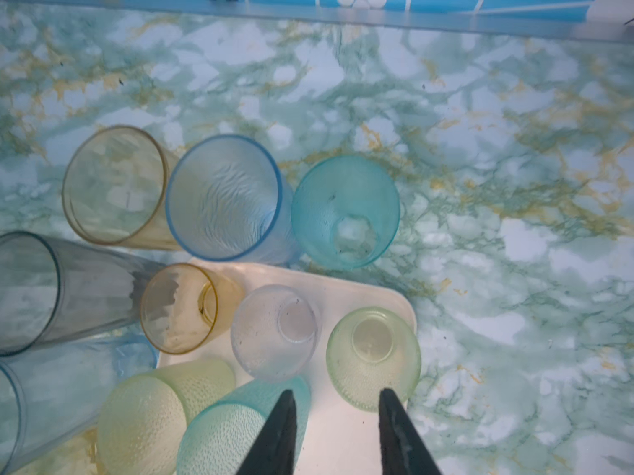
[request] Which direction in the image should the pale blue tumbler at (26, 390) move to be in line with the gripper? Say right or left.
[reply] right
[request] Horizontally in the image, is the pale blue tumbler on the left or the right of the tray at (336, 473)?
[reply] left
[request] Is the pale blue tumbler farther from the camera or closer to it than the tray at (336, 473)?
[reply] closer
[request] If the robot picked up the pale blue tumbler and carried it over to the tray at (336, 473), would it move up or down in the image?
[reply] down
